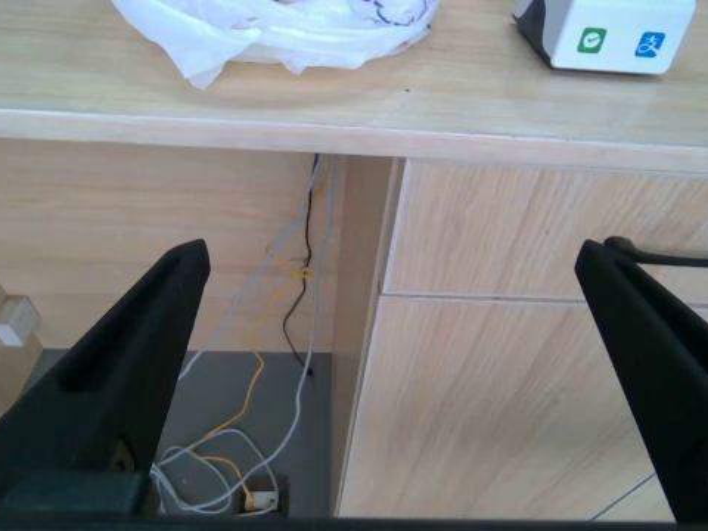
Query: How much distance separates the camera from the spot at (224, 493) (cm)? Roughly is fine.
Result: 102 cm
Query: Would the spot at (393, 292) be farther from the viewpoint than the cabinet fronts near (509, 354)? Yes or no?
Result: no
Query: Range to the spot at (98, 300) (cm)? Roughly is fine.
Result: 111 cm
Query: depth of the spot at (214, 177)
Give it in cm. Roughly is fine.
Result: 87 cm
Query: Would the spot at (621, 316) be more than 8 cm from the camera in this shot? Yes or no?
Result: yes
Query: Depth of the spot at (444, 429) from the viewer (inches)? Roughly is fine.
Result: 23 in
